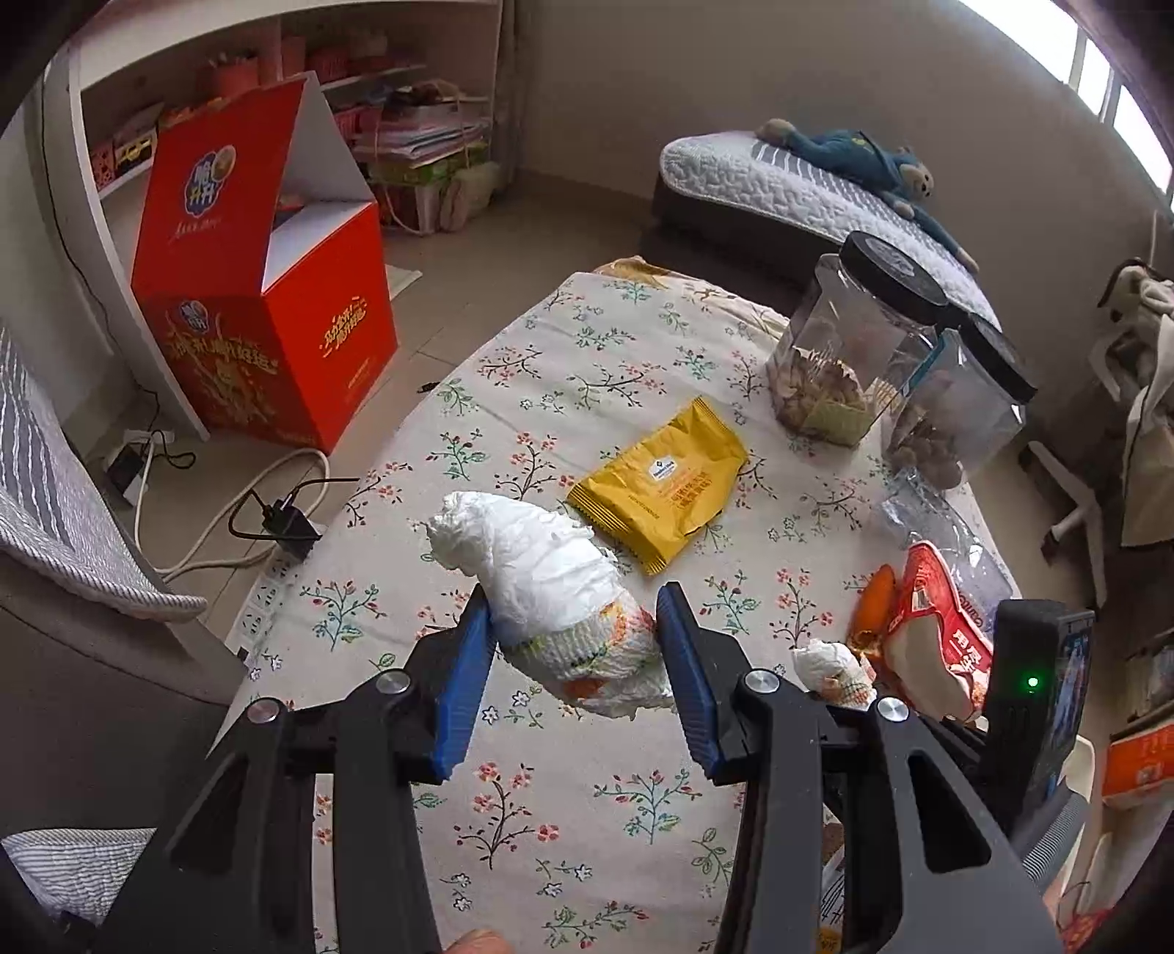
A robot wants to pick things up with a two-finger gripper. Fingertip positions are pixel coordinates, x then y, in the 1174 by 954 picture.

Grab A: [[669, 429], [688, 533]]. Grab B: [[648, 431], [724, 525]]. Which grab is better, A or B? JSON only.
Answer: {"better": "B", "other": "too_narrow"}

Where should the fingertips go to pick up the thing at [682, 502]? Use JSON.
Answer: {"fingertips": [[629, 440], [725, 528]]}

